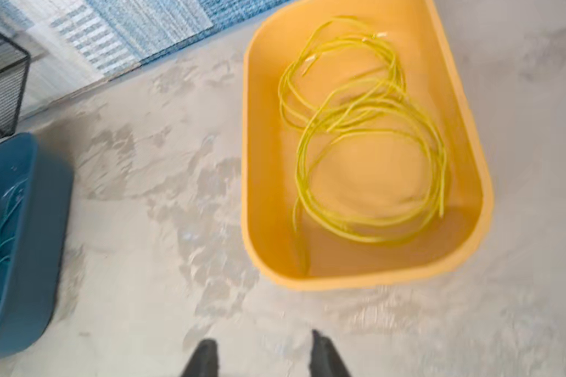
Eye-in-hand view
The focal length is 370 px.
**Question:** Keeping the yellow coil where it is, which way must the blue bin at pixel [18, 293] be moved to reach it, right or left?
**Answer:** Right

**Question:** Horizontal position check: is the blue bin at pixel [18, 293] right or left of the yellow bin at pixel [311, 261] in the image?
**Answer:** Left

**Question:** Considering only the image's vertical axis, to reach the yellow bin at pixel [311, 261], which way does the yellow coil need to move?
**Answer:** Down

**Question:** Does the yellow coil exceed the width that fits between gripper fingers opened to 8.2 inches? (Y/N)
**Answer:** N

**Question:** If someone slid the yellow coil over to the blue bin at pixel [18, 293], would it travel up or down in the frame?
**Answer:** Down

